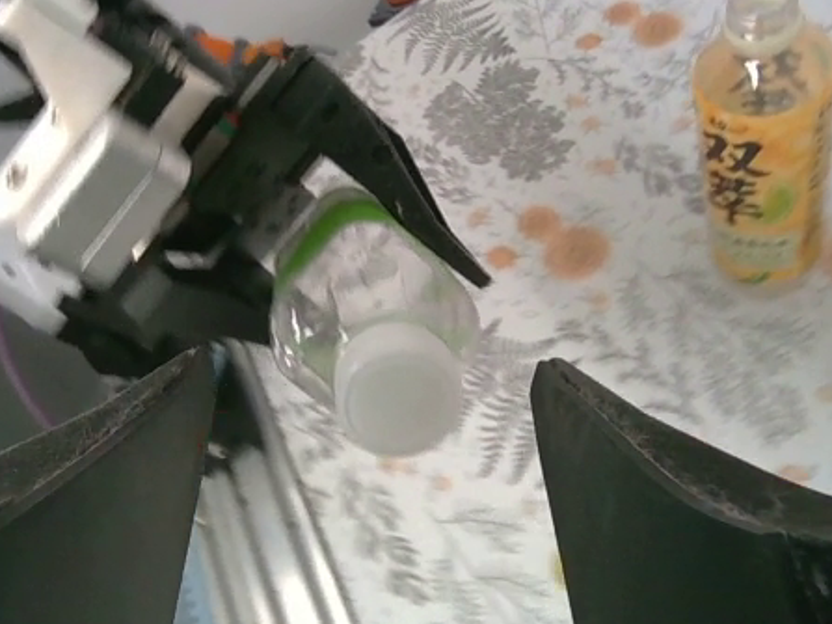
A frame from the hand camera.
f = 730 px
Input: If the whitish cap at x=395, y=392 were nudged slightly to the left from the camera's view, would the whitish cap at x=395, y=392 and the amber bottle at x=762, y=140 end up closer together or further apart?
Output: further apart
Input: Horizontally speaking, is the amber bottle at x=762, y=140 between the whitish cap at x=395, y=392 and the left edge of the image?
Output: no
